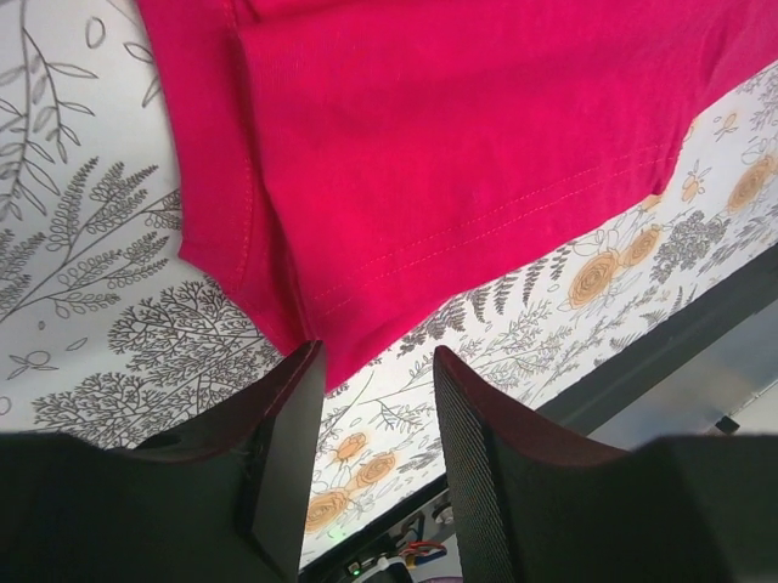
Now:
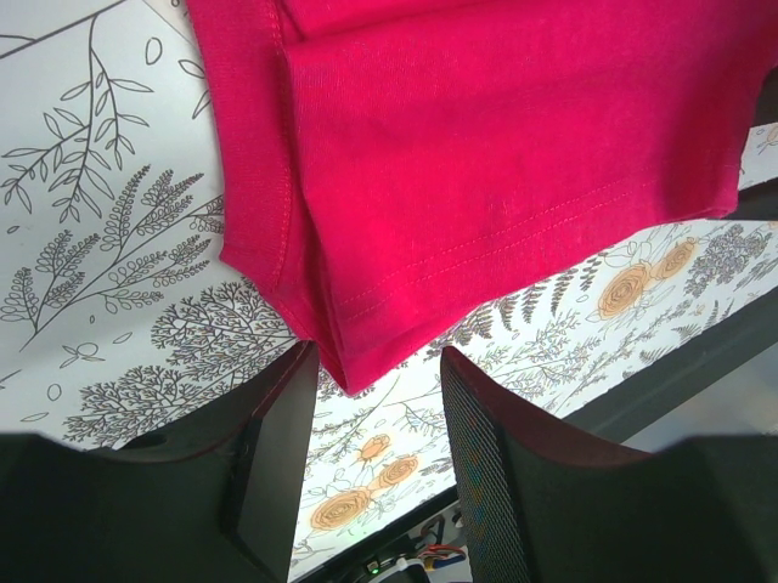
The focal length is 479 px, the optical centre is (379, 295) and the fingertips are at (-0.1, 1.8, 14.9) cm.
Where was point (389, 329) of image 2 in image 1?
[361, 325]
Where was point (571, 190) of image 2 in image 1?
[541, 178]
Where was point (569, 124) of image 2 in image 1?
[536, 110]
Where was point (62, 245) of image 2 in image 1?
[3, 246]
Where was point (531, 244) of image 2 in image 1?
[502, 234]
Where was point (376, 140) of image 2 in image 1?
[340, 128]
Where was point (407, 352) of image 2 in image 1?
[381, 348]
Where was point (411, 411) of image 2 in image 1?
[387, 408]
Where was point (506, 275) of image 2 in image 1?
[477, 266]
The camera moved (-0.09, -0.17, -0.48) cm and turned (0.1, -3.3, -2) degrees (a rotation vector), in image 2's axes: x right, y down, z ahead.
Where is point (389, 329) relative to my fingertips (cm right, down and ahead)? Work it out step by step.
Same point in image 1: (361, 325)
Lens distortion: small
Corrected for the turn = (361, 325) rotated by (-0.1, 3.3, 2) degrees = (388, 326)
Shift in y = 326 − 329 = -3 px, too small to triangulate
Depth ≈ 17.1 cm
Right of the camera = (x − centre x) × depth ÷ focal length = (389 − 379) × 17.1 ÷ 479 = 0.4 cm
Down from the camera = (y − centre y) × depth ÷ focal length = (329 − 295) × 17.1 ÷ 479 = 1.2 cm
Offset = (right, down, depth) − fingertips = (0.4, 1.2, 17.1) − (-0.1, 1.8, 14.9) = (0.5, -0.6, 2.2) cm
Would closing now pinch that exact spot? no
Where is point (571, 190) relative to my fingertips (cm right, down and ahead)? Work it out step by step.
Same point in image 1: (541, 178)
Lens distortion: small
Corrected for the turn = (541, 178) rotated by (-0.1, 3.3, 2) degrees = (576, 183)
Shift in y = 183 − 190 = -7 px, too small to triangulate
Depth ≈ 17.8 cm
Right of the camera = (x − centre x) × depth ÷ focal length = (571 − 379) × 17.8 ÷ 479 = 7.1 cm
Down from the camera = (y − centre y) × depth ÷ focal length = (190 − 295) × 17.8 ÷ 479 = -3.9 cm
Offset = (right, down, depth) − fingertips = (7.1, -3.9, 17.8) − (-0.1, 1.8, 14.9) = (7.2, -5.7, 2.9) cm
Would closing now pinch that exact spot? no
